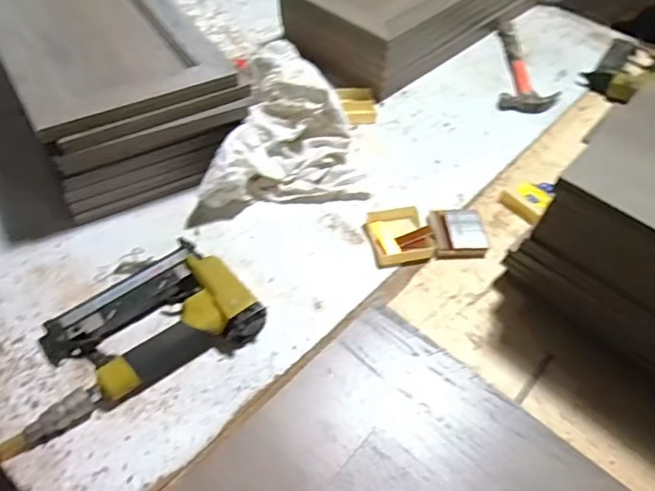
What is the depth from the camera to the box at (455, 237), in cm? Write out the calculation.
Opposite edges: (432, 234), (487, 234)
Physical size across the line of sight ≈ 7.0 cm
Size in the image = 487 - 432 = 55 px
Focal length ≈ 530 px
Distance from the camera = focal length × physical size / size in the image = 530 × 7.0 / 55 = 67.5 cm
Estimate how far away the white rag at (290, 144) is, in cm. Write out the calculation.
Opposite edges: (280, 39), (280, 203)
Physical size across the line of sight ≈ 22.6 cm
Size in the image = 203 - 39 = 164 px
Distance from the camera = focal length × physical size / size in the image = 530 × 22.6 / 164 = 73.0 cm
